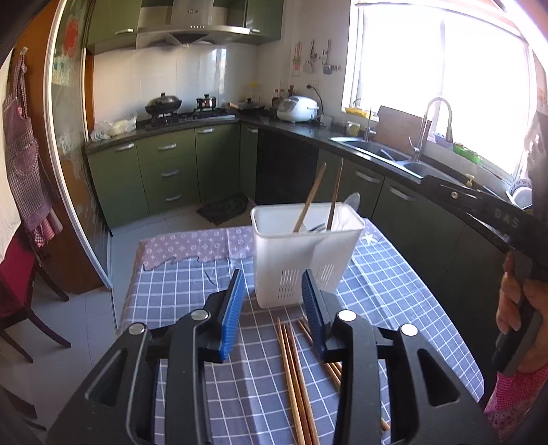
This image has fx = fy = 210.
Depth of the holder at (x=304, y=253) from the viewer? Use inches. Approximately 10.1 inches.
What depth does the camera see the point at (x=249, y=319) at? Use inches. Close to 12.1 inches.
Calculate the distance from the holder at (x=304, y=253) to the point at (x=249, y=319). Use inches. About 5.8 inches, straight-line.
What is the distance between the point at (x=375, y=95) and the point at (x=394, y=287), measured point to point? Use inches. About 58.3 inches apart.
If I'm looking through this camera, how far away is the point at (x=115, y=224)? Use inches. The depth is 55.1 inches.
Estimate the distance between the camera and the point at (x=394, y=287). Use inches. I'd say 14.5 inches.
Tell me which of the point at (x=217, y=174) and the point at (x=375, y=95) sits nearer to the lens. The point at (x=375, y=95) sits closer.
